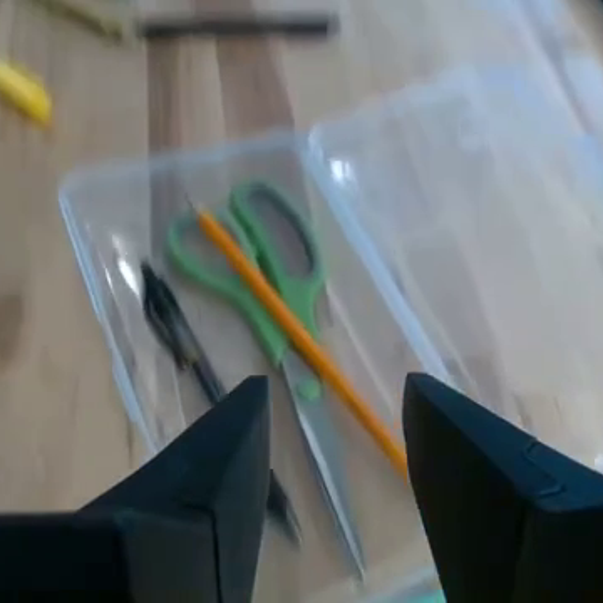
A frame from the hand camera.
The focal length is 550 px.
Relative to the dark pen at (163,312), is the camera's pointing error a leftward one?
No.

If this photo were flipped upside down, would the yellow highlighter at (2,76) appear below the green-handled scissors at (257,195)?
Yes.

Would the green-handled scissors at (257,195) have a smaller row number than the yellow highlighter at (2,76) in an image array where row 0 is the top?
No.

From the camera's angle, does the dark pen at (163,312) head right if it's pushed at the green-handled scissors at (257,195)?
Yes.

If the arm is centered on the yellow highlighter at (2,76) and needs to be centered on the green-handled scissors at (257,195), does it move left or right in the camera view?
Right.

